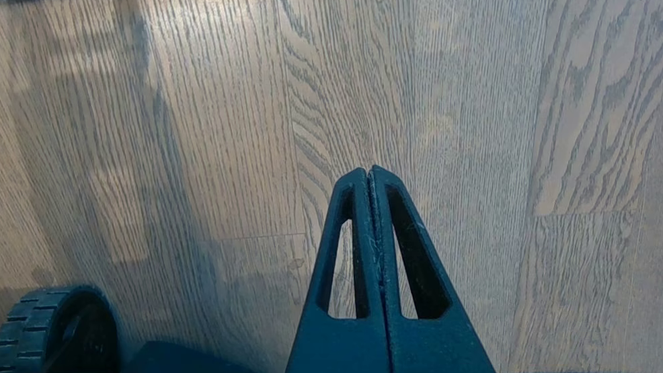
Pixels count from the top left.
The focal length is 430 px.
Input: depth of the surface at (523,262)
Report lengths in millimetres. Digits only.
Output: 503
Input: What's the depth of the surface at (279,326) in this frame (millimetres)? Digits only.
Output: 548
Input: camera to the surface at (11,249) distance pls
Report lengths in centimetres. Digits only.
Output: 51.2
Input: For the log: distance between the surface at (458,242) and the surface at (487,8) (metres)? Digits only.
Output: 0.247
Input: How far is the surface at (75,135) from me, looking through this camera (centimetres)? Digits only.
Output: 45.9
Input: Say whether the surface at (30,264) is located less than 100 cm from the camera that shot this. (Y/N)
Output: Y
